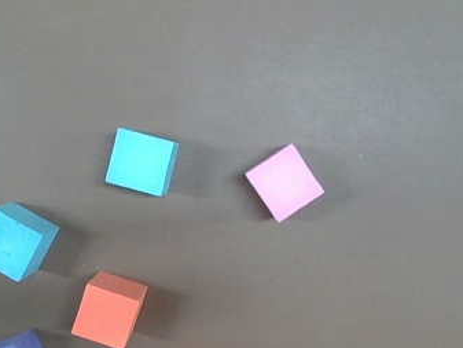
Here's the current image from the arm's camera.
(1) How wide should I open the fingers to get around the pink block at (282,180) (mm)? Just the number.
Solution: 59
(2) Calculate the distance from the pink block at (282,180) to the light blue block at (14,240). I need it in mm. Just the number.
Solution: 291
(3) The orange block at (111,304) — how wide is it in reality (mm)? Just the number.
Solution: 62
